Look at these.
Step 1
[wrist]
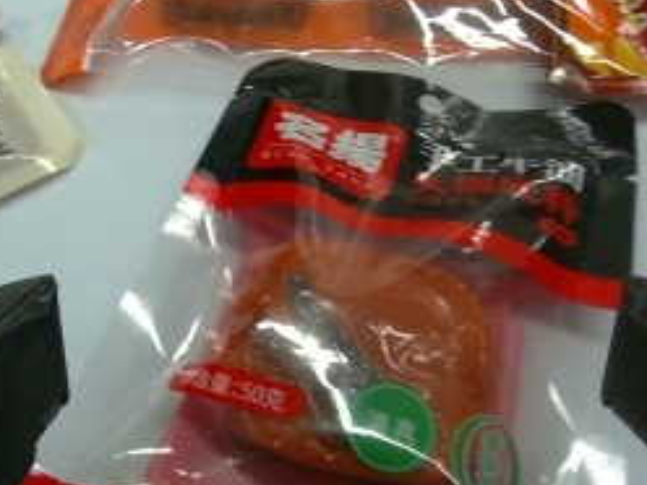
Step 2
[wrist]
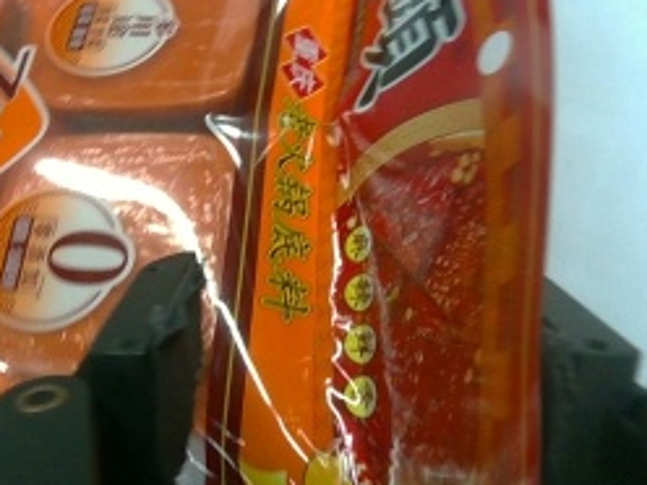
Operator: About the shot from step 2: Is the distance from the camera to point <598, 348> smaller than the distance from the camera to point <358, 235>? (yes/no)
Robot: yes
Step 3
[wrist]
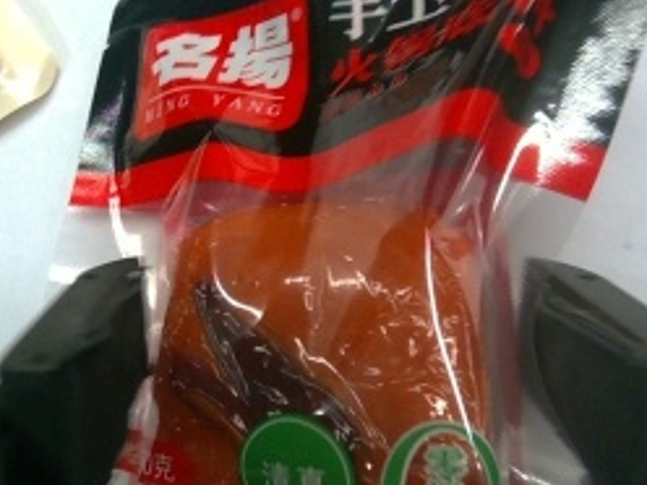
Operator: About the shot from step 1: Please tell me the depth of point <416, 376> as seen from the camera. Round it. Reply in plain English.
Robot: Looking through the camera, point <416, 376> is about 0.12m away.
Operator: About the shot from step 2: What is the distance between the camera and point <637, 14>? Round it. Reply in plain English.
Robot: The camera is separated from point <637, 14> by 0.17m.
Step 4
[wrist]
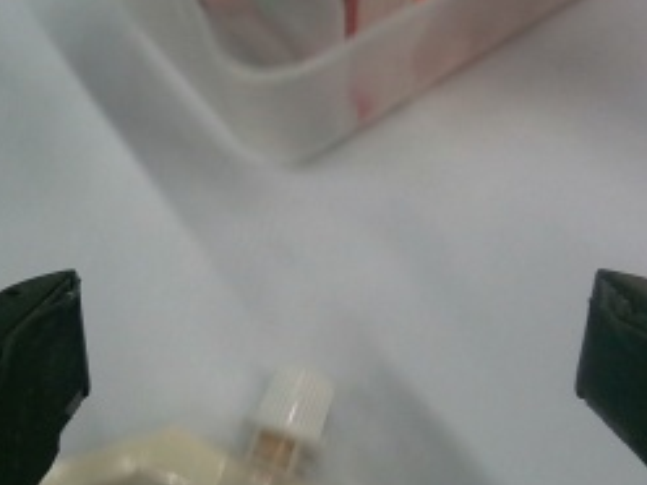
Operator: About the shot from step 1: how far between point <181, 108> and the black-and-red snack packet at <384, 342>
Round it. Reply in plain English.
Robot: The Euclidean distance from point <181, 108> to the black-and-red snack packet at <384, 342> measures 0.12m.
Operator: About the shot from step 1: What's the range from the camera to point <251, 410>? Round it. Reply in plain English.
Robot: Looking through the camera, point <251, 410> is about 0.11m away.
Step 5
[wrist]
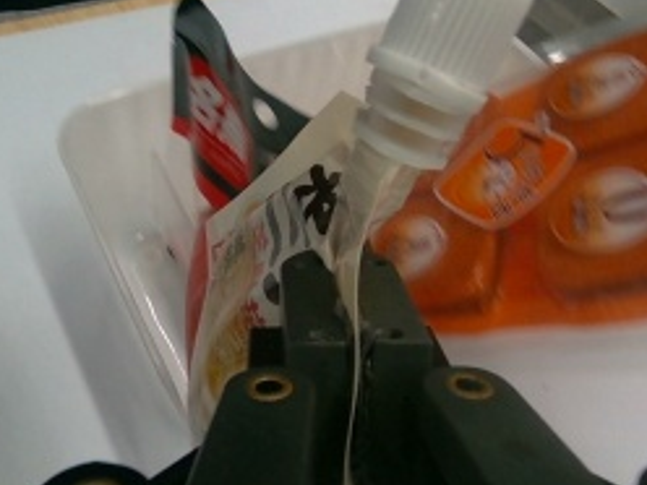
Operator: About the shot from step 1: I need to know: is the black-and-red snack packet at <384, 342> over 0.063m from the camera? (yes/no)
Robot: yes
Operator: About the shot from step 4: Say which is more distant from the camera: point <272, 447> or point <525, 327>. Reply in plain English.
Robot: Of point <272, 447> and point <525, 327>, the one sitting further away is point <525, 327>.
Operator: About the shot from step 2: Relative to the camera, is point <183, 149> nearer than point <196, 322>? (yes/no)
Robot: no
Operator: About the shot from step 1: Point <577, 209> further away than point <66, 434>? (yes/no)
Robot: yes
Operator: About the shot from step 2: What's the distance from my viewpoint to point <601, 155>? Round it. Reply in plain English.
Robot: Measured from the camera, point <601, 155> is 0.16m away.
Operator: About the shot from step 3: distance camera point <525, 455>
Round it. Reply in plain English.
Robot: Along the camera's viewing axis, point <525, 455> is 0.09m out.
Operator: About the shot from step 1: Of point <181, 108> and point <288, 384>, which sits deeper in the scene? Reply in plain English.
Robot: Between point <181, 108> and point <288, 384>, the one lying at greater depth is point <181, 108>.
